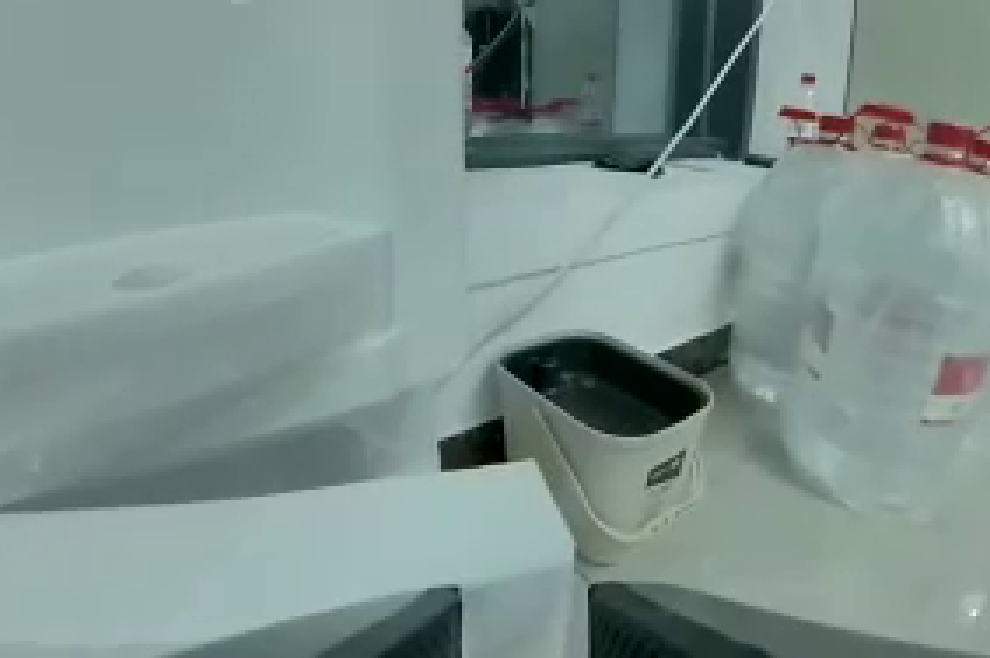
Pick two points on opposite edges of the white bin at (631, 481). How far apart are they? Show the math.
Actual size ≈ 27.1 cm
Opposite edges: (550, 340), (676, 516)
Size in pixels = sqrt((676 - 550)^2 + (516 - 340)^2) = 216 px
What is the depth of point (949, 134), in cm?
51.9
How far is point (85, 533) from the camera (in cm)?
10.2
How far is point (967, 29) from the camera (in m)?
0.774
